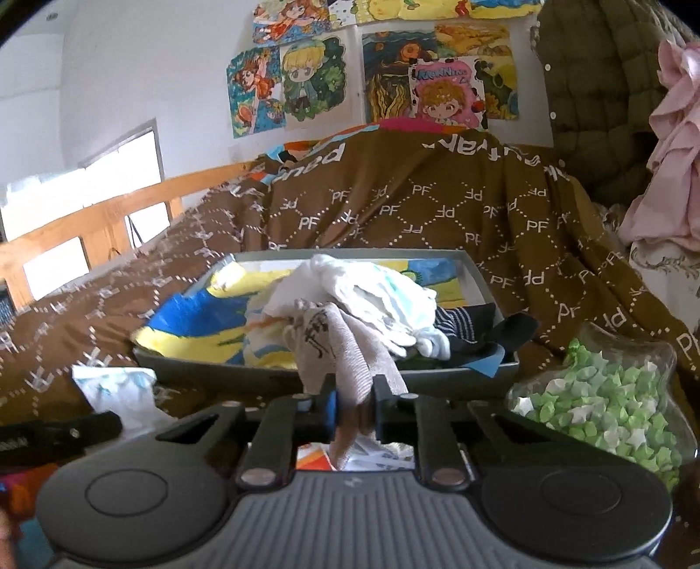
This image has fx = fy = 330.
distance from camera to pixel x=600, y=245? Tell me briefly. Close to 38.9 cm.
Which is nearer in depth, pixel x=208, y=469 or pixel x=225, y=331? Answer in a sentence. Pixel x=208, y=469 sits closer.
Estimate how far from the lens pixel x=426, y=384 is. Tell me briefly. Roughly 23.5 cm.
